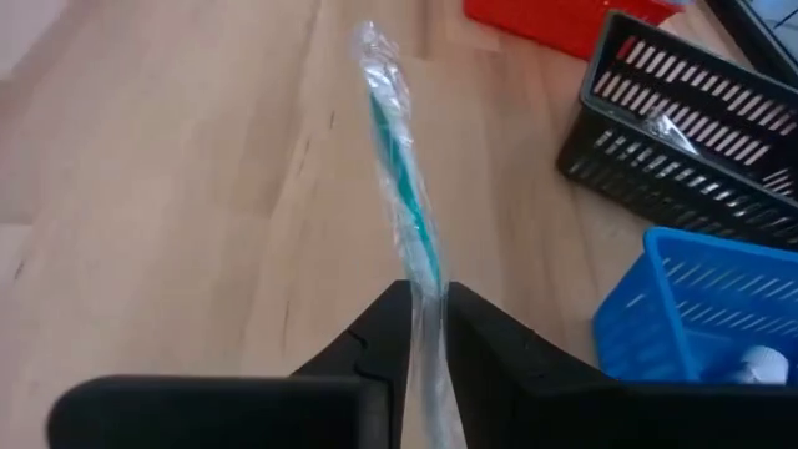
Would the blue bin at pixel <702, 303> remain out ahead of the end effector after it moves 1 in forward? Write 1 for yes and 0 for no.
1

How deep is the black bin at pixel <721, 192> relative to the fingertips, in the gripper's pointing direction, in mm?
92 mm

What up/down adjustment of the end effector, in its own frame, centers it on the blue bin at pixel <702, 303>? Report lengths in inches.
Down: 1.5 in

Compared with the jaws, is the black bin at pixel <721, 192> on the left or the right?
Right

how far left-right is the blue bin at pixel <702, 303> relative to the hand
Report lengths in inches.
Right: 4.9 in

